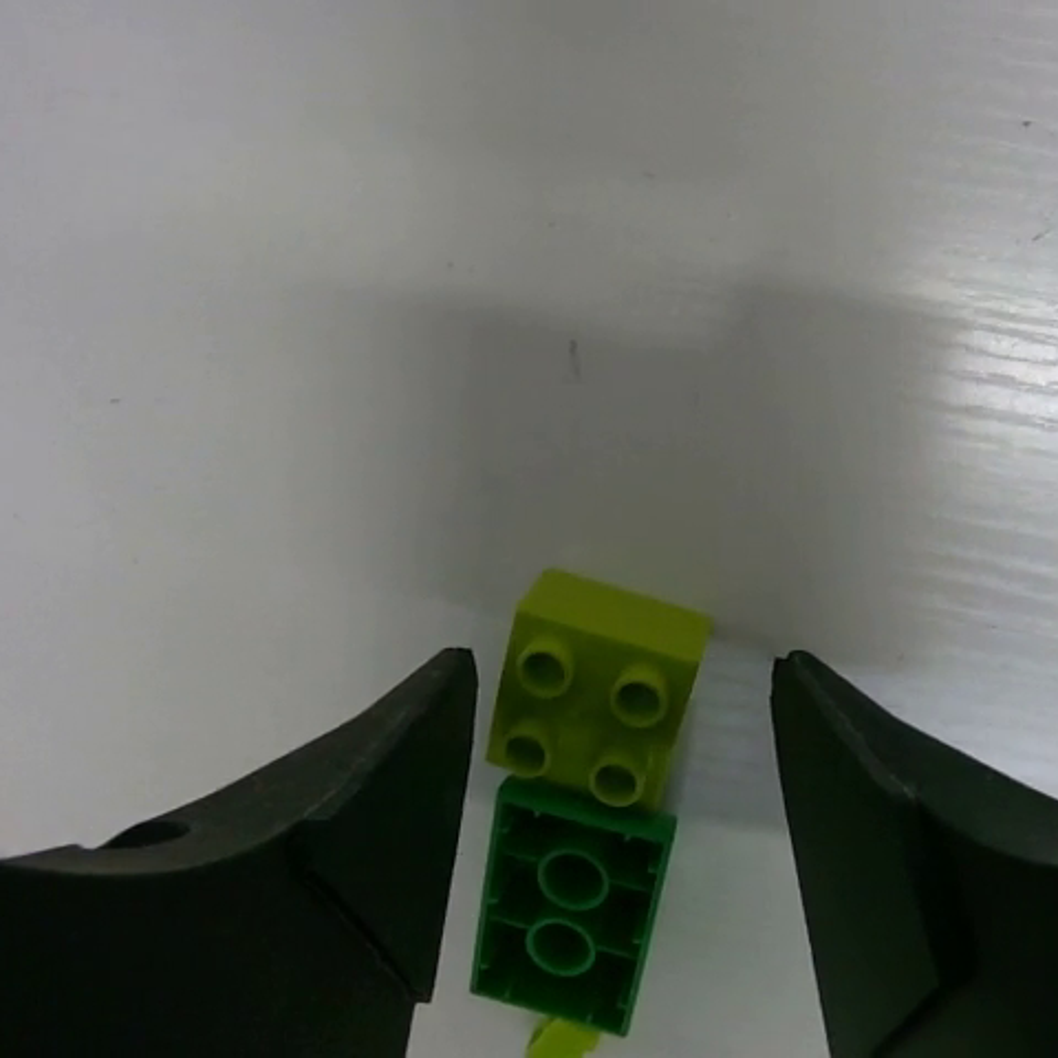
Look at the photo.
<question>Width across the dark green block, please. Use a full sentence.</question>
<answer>The width of the dark green block is 31 mm.</answer>
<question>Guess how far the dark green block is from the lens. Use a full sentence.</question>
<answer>The picture puts the dark green block at a depth of 156 mm.</answer>
